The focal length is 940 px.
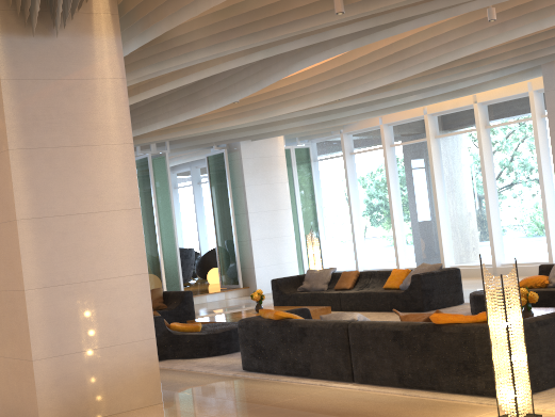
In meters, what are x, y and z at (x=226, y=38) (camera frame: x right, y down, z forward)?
(-0.55, -1.81, 10.12)

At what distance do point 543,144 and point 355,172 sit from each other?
547 centimetres

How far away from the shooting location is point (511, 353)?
7.35 metres

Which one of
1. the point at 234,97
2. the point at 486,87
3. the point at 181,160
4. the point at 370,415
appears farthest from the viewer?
the point at 181,160

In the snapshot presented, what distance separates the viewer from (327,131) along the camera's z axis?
22.5m

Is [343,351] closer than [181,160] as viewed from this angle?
Yes

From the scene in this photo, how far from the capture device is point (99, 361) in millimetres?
8641

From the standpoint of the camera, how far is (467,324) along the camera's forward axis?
303 inches

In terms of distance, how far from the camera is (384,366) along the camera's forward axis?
845cm

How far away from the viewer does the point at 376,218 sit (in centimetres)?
2199

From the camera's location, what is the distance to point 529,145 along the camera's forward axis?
60.3 ft

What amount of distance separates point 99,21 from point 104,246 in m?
2.13

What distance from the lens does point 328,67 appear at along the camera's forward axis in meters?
14.6

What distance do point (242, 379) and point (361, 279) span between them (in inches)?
255

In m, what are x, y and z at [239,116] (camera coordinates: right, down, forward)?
(-0.72, -1.70, 17.56)

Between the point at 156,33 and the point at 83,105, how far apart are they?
3.37 feet

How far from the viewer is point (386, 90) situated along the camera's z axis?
52.9ft

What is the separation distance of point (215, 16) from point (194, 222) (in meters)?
18.7

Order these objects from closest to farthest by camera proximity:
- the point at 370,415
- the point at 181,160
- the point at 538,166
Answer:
the point at 370,415 → the point at 538,166 → the point at 181,160

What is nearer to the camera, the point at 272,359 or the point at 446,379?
the point at 446,379

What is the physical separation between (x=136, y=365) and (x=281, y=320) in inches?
64.5

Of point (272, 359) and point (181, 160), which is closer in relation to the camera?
point (272, 359)

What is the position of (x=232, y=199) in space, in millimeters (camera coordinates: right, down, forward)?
(-1043, -197, 21927)
